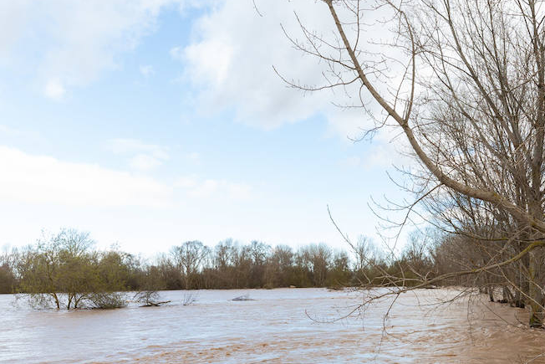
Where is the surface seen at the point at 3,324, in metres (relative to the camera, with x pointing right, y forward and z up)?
(-12.88, 28.79, -6.98)

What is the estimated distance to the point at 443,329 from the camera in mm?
20499

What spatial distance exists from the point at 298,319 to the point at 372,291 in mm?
22868

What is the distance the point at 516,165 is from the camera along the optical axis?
5.19 metres

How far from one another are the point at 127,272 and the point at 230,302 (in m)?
7.92

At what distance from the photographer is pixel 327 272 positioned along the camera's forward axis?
65.5 metres

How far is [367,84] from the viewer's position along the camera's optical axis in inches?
195

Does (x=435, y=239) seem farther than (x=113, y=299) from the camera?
No

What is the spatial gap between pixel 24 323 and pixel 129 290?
1860 cm

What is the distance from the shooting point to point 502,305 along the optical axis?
28.8 meters

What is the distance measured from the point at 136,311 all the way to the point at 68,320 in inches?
253

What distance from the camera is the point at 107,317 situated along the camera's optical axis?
32861 millimetres

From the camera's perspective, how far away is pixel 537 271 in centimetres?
1879

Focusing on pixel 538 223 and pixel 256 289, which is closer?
pixel 538 223

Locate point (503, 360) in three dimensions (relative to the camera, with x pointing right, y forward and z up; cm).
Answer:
(562, 1327, -433)

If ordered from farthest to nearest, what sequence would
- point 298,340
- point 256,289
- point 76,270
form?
point 256,289 → point 76,270 → point 298,340

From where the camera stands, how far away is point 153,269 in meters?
58.8

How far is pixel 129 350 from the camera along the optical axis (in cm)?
1809

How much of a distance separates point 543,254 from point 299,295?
36746 millimetres

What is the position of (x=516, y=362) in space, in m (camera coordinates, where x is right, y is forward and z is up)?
(5.71, 12.77, -4.23)

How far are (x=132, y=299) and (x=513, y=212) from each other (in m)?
43.1

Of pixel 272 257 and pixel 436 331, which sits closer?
pixel 436 331

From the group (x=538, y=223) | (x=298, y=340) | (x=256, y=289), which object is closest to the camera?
(x=538, y=223)
